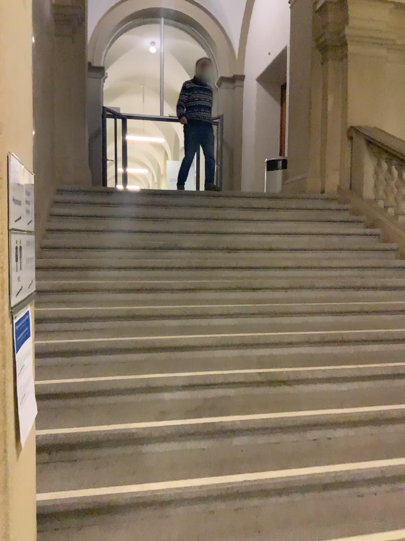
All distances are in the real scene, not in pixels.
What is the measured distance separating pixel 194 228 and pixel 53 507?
302cm

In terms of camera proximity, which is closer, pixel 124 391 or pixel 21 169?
pixel 21 169

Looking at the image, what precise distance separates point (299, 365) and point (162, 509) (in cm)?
130

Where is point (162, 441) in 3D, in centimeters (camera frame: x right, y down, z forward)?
(-21, 94, 239)

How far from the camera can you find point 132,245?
13.4 ft

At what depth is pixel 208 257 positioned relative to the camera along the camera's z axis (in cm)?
405

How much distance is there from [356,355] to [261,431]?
993 mm

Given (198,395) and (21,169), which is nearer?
(21,169)

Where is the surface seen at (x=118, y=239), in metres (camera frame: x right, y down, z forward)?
(-0.78, -0.24, 4.16)

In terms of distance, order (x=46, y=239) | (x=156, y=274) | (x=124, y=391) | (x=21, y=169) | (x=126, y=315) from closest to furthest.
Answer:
(x=21, y=169)
(x=124, y=391)
(x=126, y=315)
(x=156, y=274)
(x=46, y=239)

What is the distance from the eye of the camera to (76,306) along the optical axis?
3266mm

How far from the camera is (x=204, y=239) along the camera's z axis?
172 inches

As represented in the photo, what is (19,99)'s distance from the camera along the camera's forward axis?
122 cm

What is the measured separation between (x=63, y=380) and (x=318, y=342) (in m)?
1.74

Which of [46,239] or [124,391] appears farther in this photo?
[46,239]

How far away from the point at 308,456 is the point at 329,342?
1.02 m

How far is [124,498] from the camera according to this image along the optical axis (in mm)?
2000

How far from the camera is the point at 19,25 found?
1332 mm

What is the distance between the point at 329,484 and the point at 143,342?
4.64 ft

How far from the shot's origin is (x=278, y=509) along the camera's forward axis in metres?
2.11

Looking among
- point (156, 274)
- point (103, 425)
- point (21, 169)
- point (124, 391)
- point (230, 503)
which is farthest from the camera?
point (156, 274)

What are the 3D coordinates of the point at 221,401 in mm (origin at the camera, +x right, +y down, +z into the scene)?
(115, 795, 2605)

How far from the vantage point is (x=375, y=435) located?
2.50m
